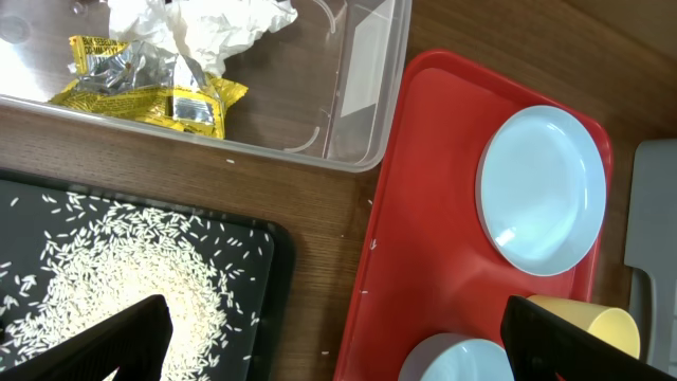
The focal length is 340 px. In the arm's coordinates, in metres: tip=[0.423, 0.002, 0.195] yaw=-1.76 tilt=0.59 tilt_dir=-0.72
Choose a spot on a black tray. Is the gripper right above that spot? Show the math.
Black tray: at (26, 222)
Where the gripper would land: (259, 241)
Error right in the picture ~ -0.159 m
Error up in the picture ~ 0.016 m
Picture right, in the arm's axes = (cos(yaw), sin(yaw)) = (cos(-1.76), sin(-1.76)) = (-0.188, -0.982)
Picture up, in the arm's axes = (-sin(yaw), cos(yaw)) = (0.982, -0.188)
Move = error right * picture right + error up * picture up = -0.159 * (-0.188, -0.982) + 0.016 * (0.982, -0.188) = (0.046, 0.153) m
Target = tip + move = (0.423, 0.002) + (0.046, 0.153) = (0.469, 0.155) m
Distance to move = sqrt(0.046**2 + 0.153**2) = 0.160 m
Lined up (within 0.02 m)? 0.160 >= 0.02, so no
